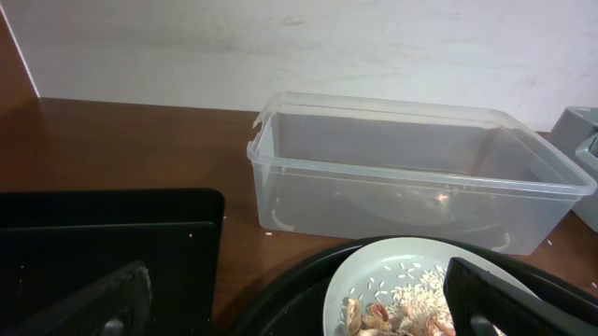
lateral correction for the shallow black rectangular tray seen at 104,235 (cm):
20.5 left
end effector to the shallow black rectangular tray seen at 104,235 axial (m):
0.181
